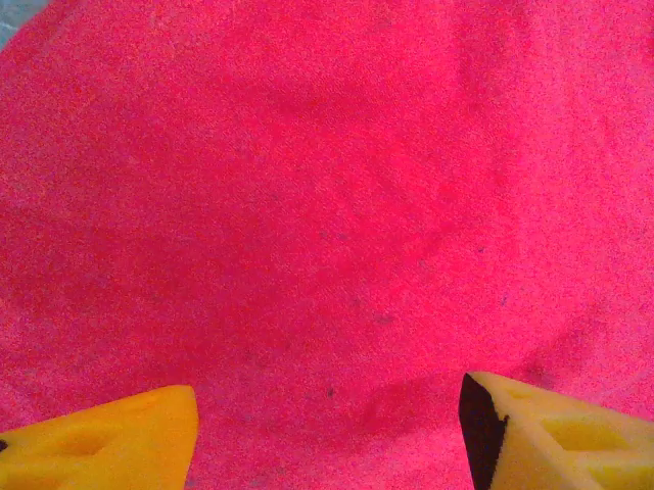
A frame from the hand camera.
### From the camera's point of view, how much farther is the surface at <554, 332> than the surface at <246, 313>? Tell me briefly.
Estimated 2.1 inches.

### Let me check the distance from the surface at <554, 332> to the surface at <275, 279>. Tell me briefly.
About 5.3 inches.

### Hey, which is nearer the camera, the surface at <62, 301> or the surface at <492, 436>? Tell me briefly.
The surface at <492, 436>, I think.

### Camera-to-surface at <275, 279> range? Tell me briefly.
I'd estimate 5.1 inches.

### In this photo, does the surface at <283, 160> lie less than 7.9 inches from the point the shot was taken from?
yes

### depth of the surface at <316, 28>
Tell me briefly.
Close to 4.7 inches.

